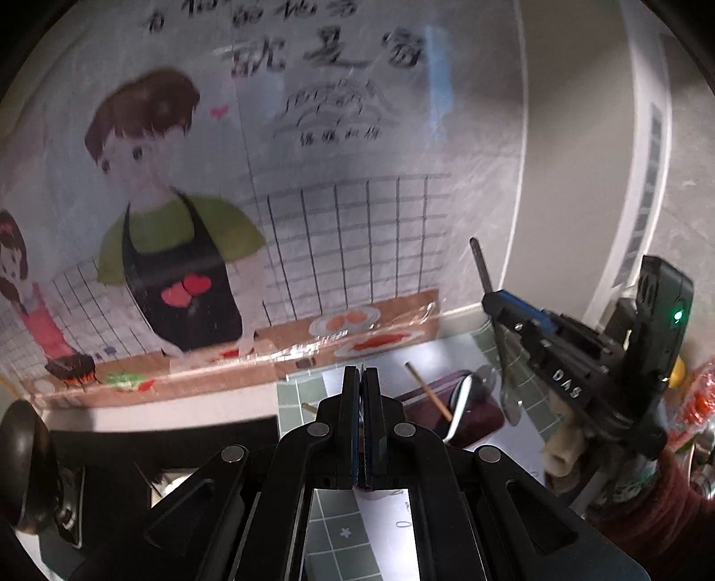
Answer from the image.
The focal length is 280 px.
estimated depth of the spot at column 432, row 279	17.2 inches.
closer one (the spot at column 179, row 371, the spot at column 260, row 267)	The spot at column 260, row 267.
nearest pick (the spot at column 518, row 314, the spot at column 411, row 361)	The spot at column 518, row 314.
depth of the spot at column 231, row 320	14.9 inches.
